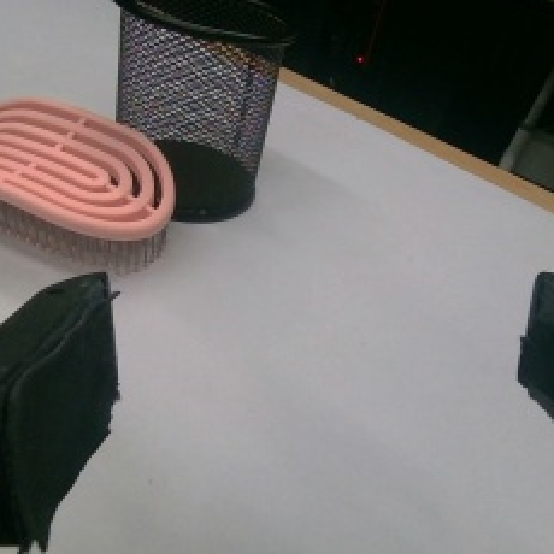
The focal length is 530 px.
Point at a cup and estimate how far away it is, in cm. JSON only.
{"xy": [203, 90], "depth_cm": 23.5}
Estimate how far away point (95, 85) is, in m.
0.391
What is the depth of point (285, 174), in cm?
34.7
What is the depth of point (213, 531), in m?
0.157
